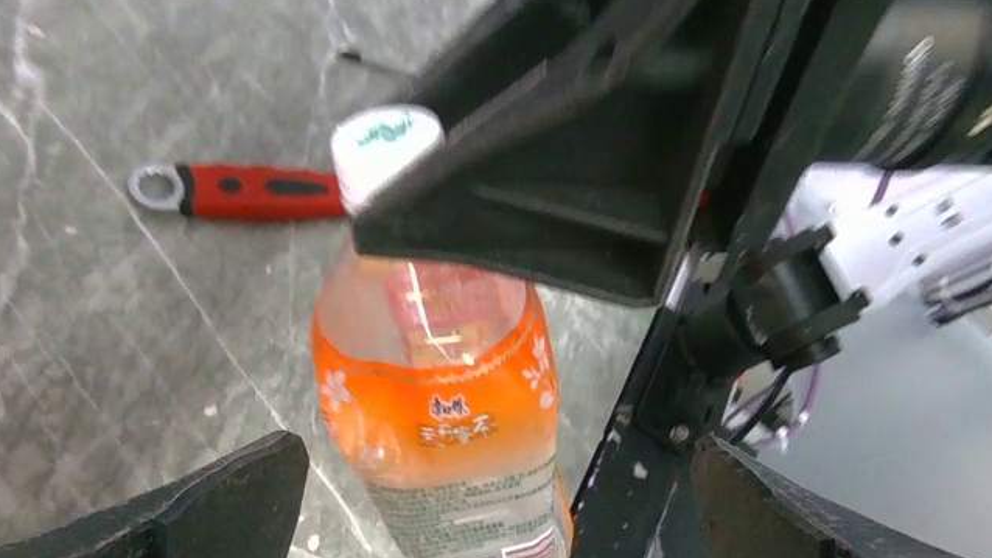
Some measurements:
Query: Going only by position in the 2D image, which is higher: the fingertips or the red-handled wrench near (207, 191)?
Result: In the 2D image, the red-handled wrench near (207, 191) appears higher than the fingertips.
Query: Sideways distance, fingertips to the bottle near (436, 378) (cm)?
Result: My estimate is 1.7 cm to the left.
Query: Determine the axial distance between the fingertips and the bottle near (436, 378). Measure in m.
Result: 0.028 m forward.
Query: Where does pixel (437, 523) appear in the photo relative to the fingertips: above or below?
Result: In the photo, pixel (437, 523) is below the fingertips.
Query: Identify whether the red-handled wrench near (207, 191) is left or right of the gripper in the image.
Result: Left.
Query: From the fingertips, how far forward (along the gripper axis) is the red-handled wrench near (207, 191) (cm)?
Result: About 25.9 cm.
